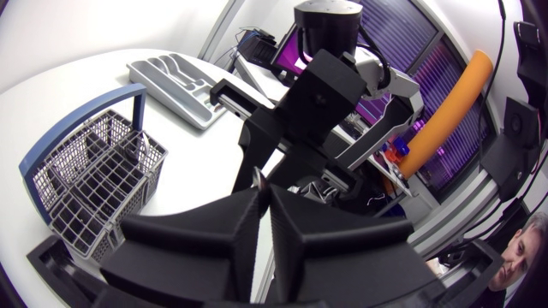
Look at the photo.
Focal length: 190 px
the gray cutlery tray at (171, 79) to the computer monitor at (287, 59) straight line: 93 centimetres
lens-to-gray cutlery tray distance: 56 centimetres
